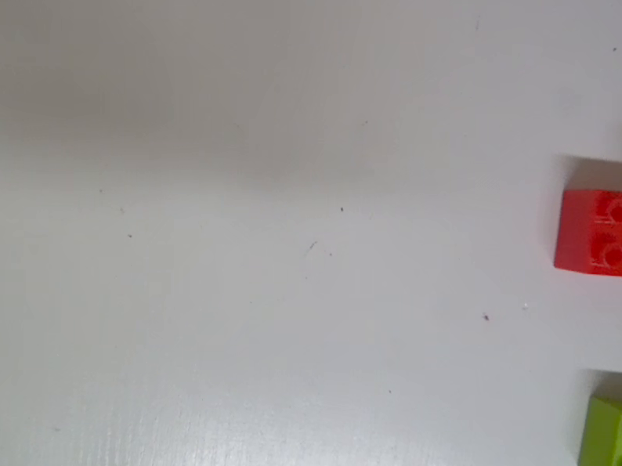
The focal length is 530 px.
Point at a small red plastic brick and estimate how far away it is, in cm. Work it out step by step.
Location: (611, 229)
Opposite edges: (607, 274), (615, 192)
Apparent size = √((615 - 607)² + (274 - 192)²) = 82 px
Real size ≈ 3.1 cm
Distance = focal length · real size / apparent size = 530 · 3.1 / 82 = 20.0 cm
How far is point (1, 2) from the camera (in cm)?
19.1
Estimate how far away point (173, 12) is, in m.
0.199
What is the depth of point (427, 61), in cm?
21.2
